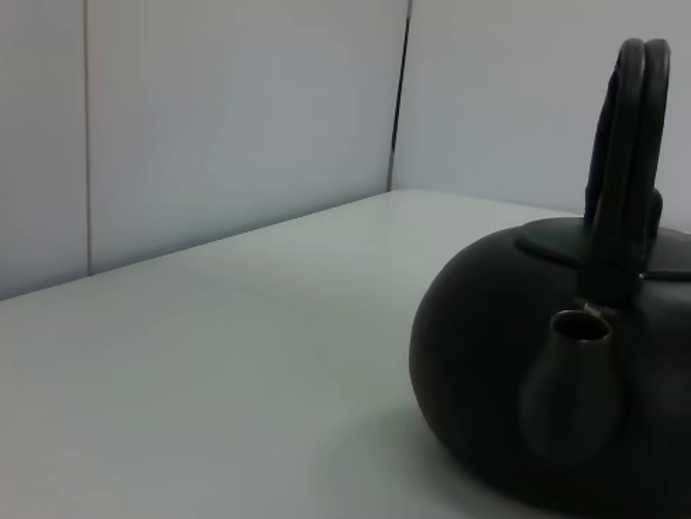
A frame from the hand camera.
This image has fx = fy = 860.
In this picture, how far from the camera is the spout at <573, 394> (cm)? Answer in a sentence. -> The spout at <573, 394> sits 22.7 cm from the camera.
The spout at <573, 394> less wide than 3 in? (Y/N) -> Y.
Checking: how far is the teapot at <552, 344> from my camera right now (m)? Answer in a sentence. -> In this image, the depth of the teapot at <552, 344> is roughly 0.218 m.
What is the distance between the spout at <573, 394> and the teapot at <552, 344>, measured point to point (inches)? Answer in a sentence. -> From the spout at <573, 394> to the teapot at <552, 344> it is 0.7 in.
